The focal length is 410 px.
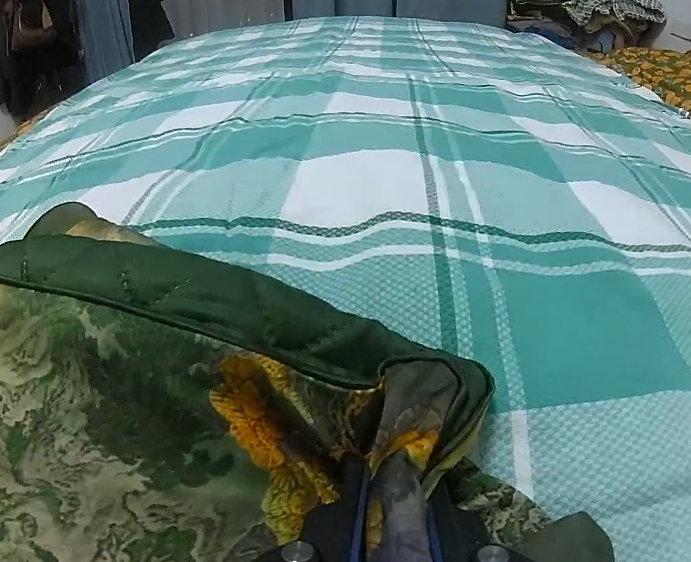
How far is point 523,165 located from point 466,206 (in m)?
0.09

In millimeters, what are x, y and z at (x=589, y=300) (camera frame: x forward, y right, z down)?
(144, 96, 4)

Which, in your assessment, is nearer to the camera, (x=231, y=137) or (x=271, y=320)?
(x=271, y=320)

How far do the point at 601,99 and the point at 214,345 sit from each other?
0.59 m

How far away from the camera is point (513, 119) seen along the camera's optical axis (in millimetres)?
340

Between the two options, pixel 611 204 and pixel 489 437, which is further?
pixel 611 204

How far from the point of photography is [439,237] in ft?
0.58

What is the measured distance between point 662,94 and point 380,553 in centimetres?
87.1

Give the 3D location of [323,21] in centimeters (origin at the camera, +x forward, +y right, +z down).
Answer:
(112.1, -9.2, -83.0)

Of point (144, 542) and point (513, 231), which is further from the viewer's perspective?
point (513, 231)

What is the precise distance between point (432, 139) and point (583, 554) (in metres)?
0.27

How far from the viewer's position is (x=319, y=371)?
0.11m

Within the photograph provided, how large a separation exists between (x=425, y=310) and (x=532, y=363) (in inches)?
1.61

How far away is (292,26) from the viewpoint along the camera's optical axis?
109.0cm

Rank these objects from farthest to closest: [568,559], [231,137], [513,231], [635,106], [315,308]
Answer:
[635,106] > [231,137] > [513,231] > [315,308] > [568,559]

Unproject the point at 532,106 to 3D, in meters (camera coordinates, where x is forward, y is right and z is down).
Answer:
(0.385, 0.190, -0.197)

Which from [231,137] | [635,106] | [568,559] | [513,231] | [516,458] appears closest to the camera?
[568,559]

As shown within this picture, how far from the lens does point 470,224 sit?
0.611 feet

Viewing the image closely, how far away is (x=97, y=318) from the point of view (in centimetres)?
10.4

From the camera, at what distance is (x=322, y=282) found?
15.6 cm

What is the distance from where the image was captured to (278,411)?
0.10 metres

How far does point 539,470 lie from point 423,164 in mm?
193

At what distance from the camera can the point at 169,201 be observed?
0.23m
